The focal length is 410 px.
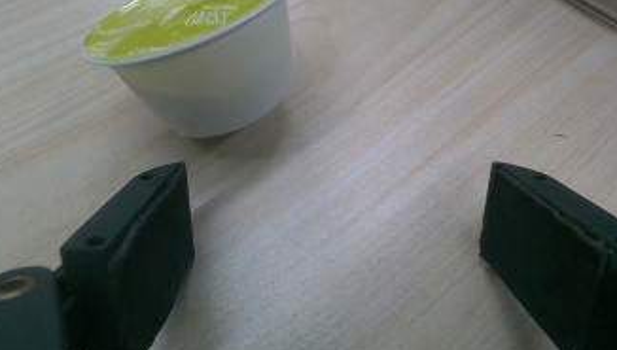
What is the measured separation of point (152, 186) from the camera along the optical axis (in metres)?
0.08

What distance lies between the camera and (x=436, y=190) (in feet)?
0.38

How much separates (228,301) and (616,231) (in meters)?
0.08

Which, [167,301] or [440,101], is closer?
[167,301]

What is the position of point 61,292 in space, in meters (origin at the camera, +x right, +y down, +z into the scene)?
(-0.038, 0.018, 0.062)

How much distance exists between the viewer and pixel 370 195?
11.5cm

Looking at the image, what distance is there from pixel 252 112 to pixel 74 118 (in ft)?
0.20

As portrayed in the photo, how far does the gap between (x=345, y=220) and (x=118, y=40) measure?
0.234 feet

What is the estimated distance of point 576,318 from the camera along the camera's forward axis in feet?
0.21

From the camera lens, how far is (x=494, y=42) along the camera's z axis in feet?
0.47

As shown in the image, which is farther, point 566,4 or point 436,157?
point 566,4

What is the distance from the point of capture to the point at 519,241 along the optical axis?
0.265 ft

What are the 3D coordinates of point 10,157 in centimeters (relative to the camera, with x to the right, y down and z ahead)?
(-8.7, -0.5, 11.7)

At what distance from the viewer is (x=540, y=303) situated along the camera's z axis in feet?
0.25

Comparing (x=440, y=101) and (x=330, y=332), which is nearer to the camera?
(x=330, y=332)

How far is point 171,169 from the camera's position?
0.289ft

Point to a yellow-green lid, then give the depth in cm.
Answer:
[192, 6], 9.4 cm

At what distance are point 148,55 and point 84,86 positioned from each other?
0.06 m
